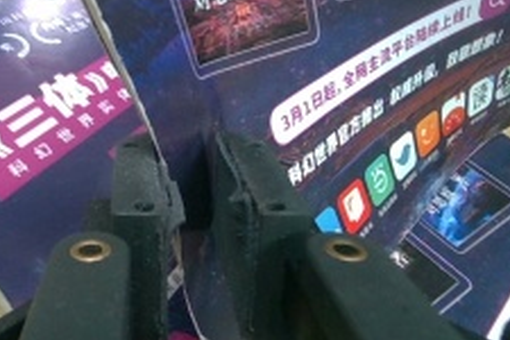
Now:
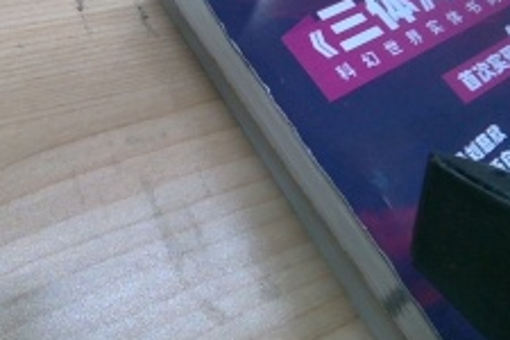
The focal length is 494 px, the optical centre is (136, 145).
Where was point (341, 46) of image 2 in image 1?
[16, 144]
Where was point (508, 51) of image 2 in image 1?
hidden
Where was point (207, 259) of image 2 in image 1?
out of view
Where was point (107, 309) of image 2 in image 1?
out of view
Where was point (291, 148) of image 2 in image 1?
out of view
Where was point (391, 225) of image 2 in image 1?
hidden
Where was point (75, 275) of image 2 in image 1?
out of view
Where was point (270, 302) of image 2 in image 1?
out of view
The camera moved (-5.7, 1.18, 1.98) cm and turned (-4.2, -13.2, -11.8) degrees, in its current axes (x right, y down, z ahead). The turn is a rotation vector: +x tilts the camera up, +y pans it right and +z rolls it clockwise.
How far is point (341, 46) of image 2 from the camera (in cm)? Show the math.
In image 1: (16, 144)
Lens distortion: small
Without the rotation = (16, 144) rotated by (4.2, 13.2, 11.8) degrees = (137, 96)
Disparity in x = 137 - 341 = -204 px
Pixels from centre = 137 - 136 = 1 px
Depth = (focal length * move right - pixels from centre * move ahead) / disparity = (494 * (-5.7) - 1 * 1.98) / (-204) = (-2815.8 - 1.98) / (-204) = -2817.78 / (-204) = 13.8 cm
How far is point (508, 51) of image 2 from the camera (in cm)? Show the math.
In image 1: hidden, so can't triangulate
Estimated depth: about 14.3 cm
